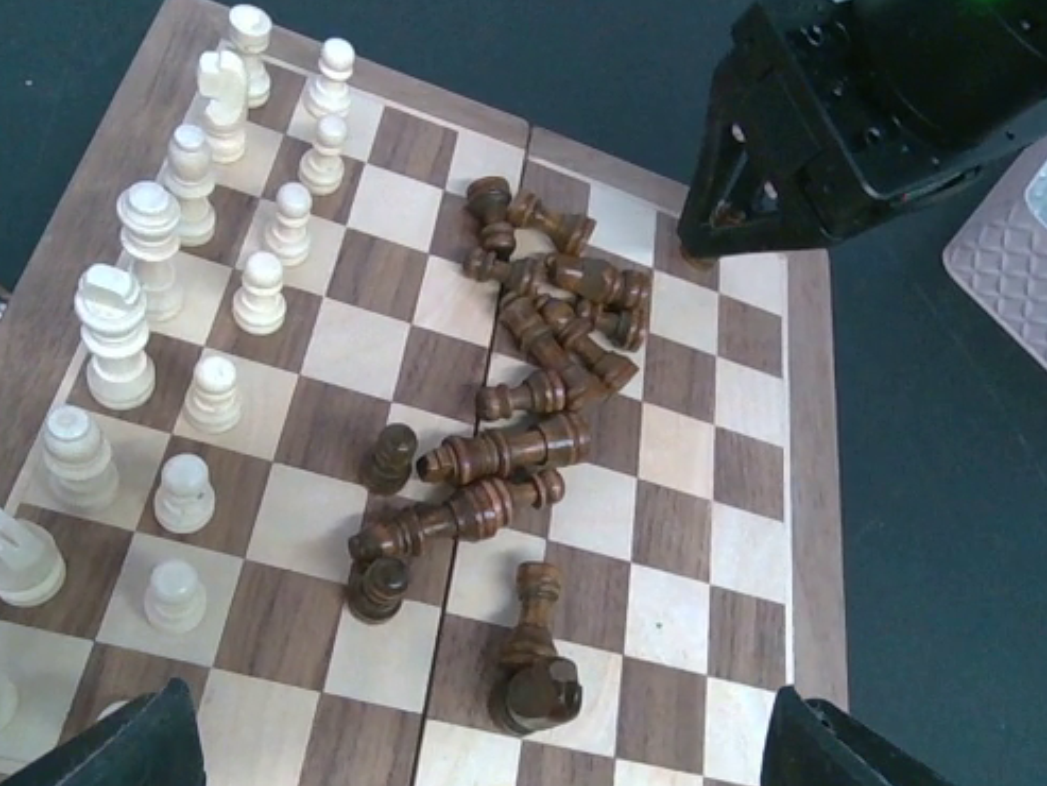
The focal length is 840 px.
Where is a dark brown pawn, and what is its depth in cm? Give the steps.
Position in the image: (570, 230)
Opposite edges: (509, 206), (588, 239)
Span in pixels = √((588 - 509)² + (239 - 206)²) = 86 px
Physical span ≈ 3.0 cm
Depth = focal length · physical span / span in pixels = 840 · 3.0 / 86 = 29.3 cm
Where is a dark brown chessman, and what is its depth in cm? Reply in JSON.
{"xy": [536, 693], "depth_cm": 21.3}
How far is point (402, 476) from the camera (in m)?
0.246
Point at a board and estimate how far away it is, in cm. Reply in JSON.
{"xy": [319, 702], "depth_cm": 22.2}
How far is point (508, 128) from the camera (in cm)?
33.0
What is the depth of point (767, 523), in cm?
29.5
